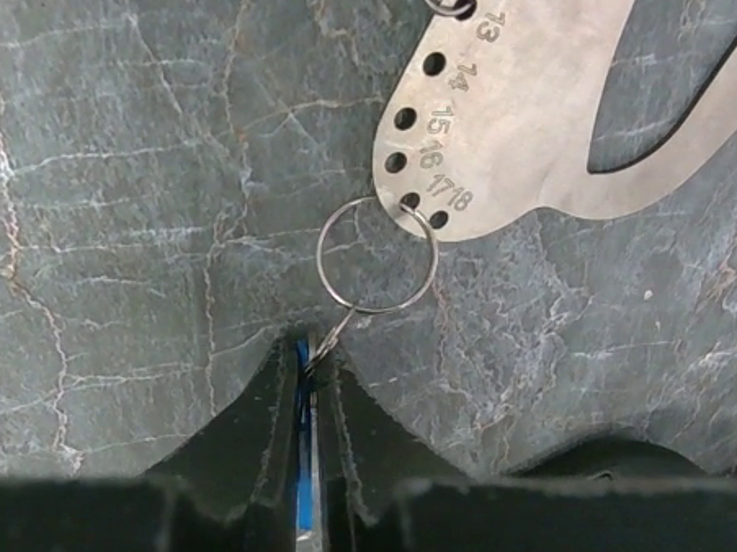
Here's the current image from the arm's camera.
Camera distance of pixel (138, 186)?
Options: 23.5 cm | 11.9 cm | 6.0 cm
11.9 cm
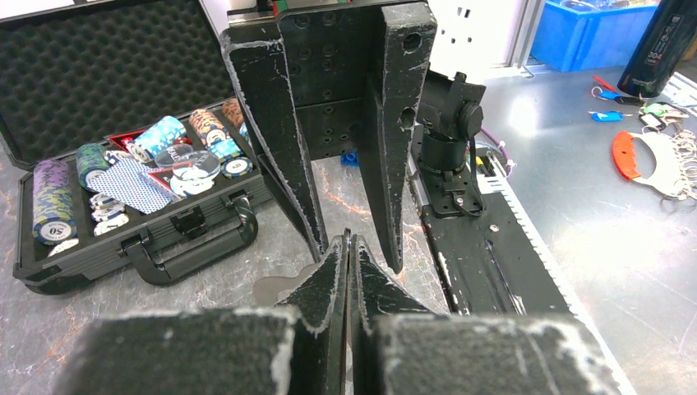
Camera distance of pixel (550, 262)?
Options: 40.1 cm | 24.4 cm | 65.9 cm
40.1 cm
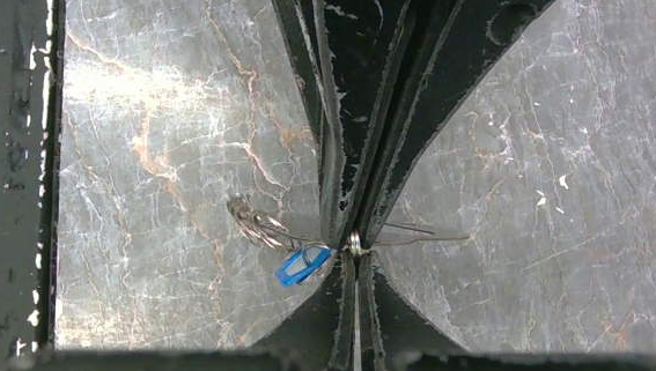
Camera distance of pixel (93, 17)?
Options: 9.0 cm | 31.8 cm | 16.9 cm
31.8 cm
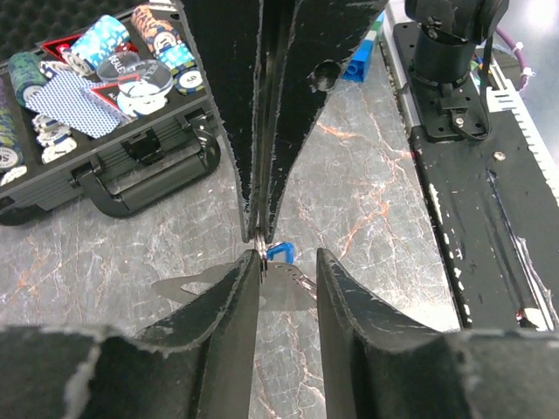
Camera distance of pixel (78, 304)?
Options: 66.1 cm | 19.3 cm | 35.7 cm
35.7 cm
